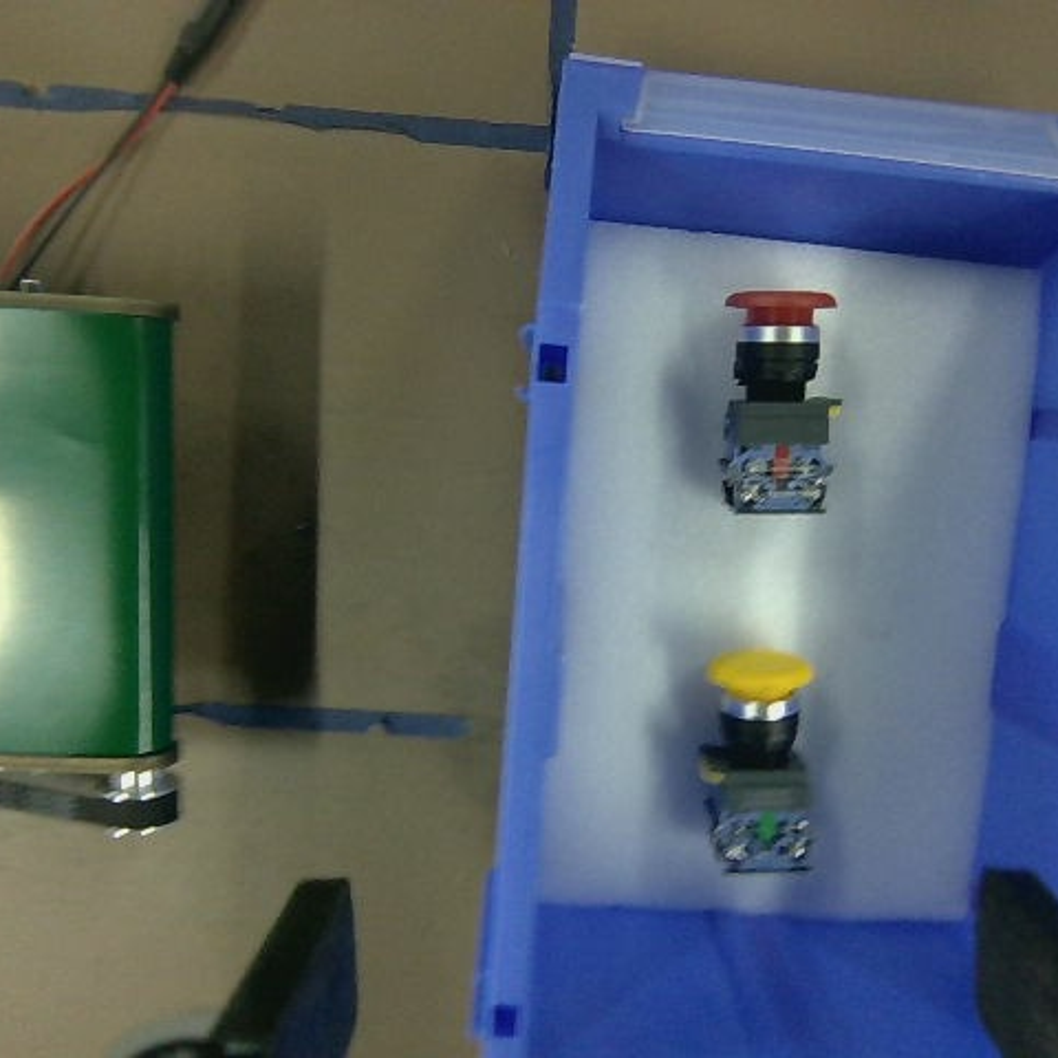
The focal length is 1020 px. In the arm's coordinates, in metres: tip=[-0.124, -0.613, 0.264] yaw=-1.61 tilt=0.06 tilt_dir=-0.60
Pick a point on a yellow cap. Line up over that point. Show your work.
Yellow cap: pixel (748, 673)
Spot straight below the gripper: (600, 654)
Gap right in the picture ≈ 0.052 m
Gap up in the picture ≈ -0.003 m
Picture right, in the arm's axes = (cos(yaw), sin(yaw)) = (cos(-1.61), sin(-1.61)) = (-0.039, -0.999)
Picture up, in the arm's axes = (-sin(yaw), cos(yaw)) = (0.999, -0.039)
Move = gap right × picture right + gap up × picture up = 0.052 × (-0.039, -0.999) + (-0.003) × (0.999, -0.039) = (-0.005, -0.052) m
Target = tip + move = (-0.124, -0.613) + (-0.005, -0.052) = (-0.129, -0.665) m
Distance to move = √((-0.005)² + (-0.052)²) = 0.052 m
Lined up before the move (within 0.02 m)? 0.052 ≥ 0.02, so no
